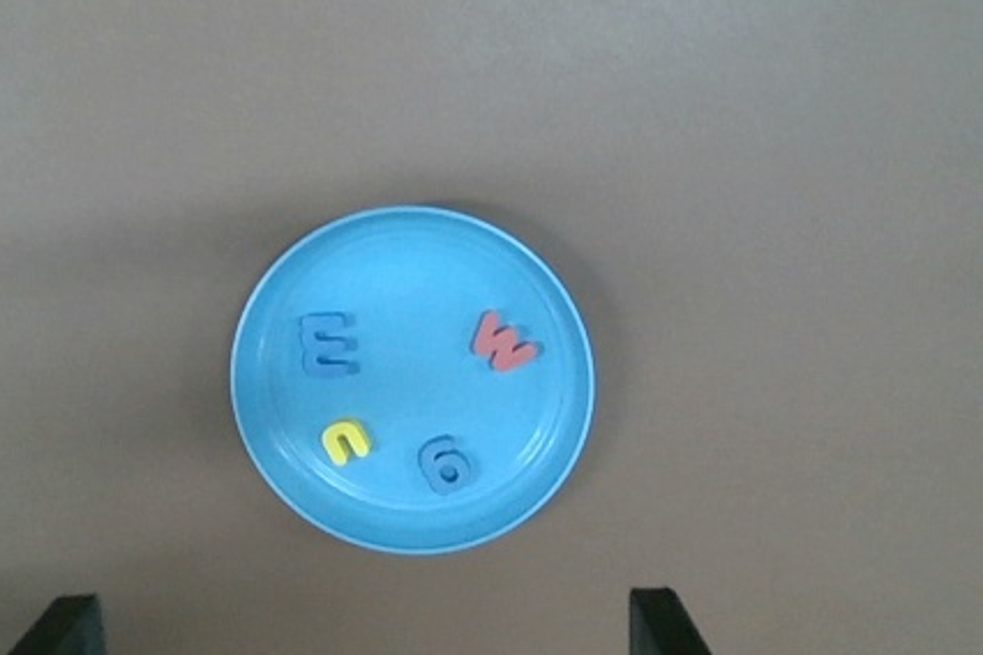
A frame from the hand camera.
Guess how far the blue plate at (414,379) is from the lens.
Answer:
503 mm.
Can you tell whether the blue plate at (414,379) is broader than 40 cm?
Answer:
no
